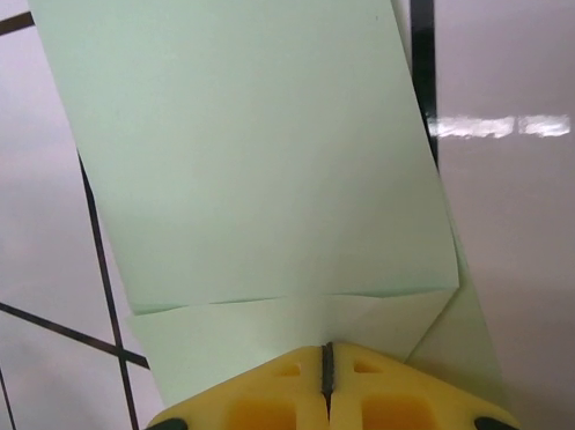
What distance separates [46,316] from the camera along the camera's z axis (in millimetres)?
171

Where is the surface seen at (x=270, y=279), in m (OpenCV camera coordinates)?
(-0.004, 0.014, 0.100)

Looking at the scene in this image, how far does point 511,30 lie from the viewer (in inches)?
2.39

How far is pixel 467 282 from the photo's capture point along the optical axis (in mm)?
74

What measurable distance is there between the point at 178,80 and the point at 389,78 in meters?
0.050

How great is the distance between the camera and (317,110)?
83 mm

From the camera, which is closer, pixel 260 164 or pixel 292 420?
pixel 292 420

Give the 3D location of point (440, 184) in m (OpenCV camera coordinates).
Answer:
(0.025, -0.005, 0.073)

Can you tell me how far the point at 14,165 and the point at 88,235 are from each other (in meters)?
0.042

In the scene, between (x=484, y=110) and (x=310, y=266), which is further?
(x=310, y=266)

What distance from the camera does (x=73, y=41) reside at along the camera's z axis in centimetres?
12.1

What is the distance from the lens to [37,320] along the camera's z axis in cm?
17.7

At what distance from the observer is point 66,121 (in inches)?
5.20

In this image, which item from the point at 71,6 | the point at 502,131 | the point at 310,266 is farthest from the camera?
the point at 71,6

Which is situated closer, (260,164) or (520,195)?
(520,195)

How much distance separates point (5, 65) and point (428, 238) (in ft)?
0.457

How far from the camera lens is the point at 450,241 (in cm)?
7.4

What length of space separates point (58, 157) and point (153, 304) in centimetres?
5.3

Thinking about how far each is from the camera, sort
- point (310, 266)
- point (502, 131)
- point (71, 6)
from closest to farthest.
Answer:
1. point (502, 131)
2. point (310, 266)
3. point (71, 6)

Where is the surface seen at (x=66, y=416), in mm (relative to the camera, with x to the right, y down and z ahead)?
(-85, 78, 184)

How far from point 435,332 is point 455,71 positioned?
4.5 centimetres

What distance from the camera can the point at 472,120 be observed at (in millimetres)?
67

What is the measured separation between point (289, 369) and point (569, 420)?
46mm
